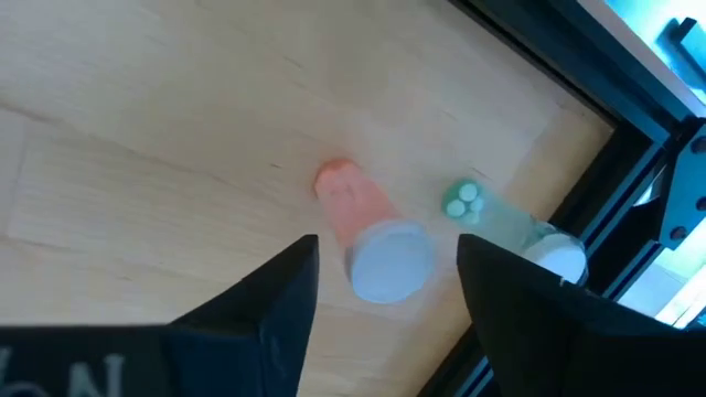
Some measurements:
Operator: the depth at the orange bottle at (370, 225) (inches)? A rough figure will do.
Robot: 4 inches.
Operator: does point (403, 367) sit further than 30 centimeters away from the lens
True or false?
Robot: False.
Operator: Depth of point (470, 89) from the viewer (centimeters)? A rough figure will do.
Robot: 16 centimeters.
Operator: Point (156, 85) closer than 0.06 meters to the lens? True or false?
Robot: False.
